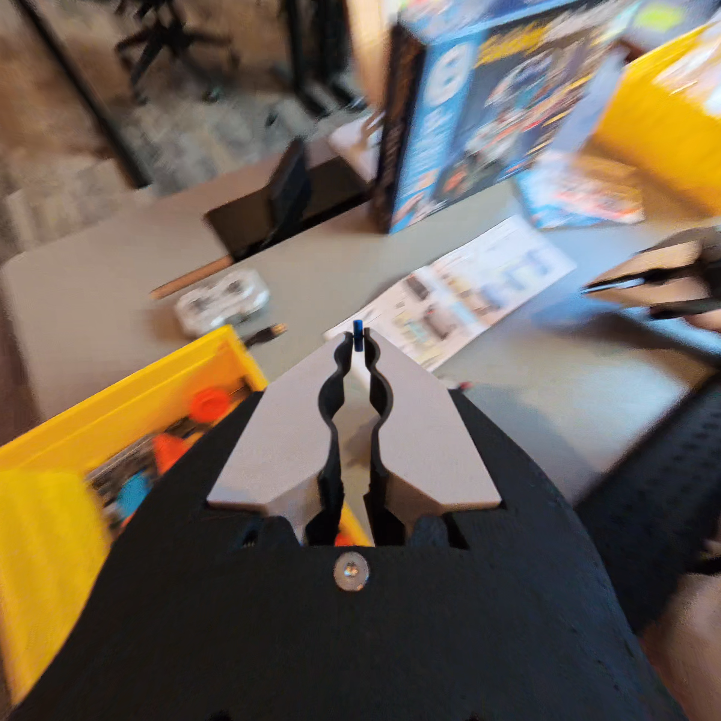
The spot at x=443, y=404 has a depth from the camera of 9 cm.
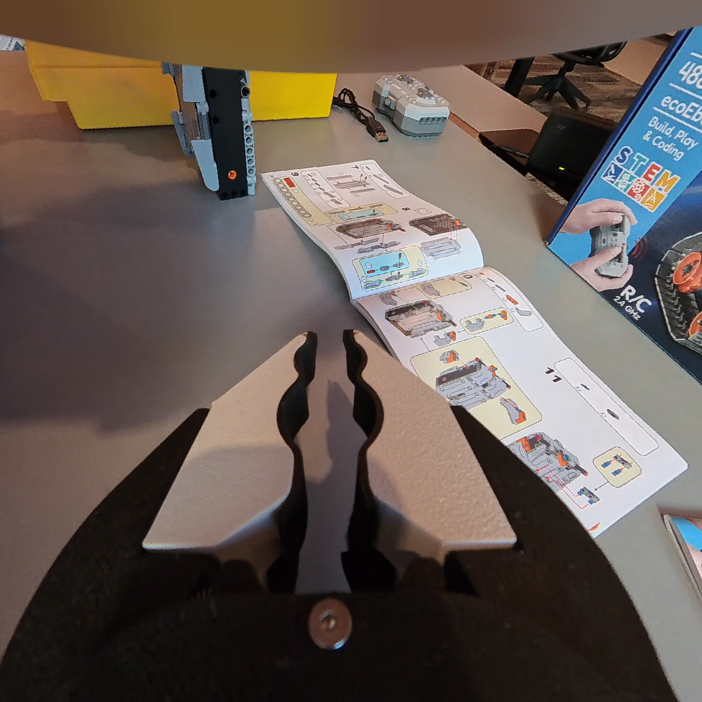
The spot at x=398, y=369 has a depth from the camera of 11 cm.
